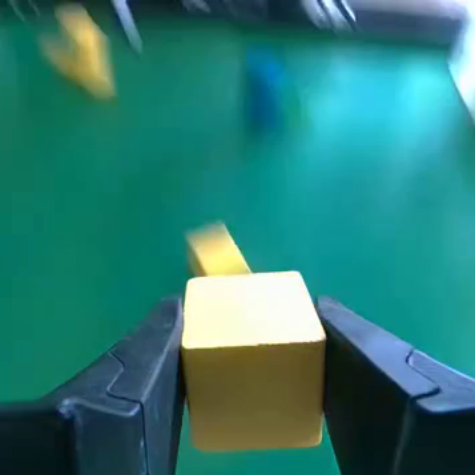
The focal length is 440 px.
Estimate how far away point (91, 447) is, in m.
0.043
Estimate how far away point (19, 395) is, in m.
0.266
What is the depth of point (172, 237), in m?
0.337
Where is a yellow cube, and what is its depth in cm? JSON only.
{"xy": [253, 353], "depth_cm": 8.5}
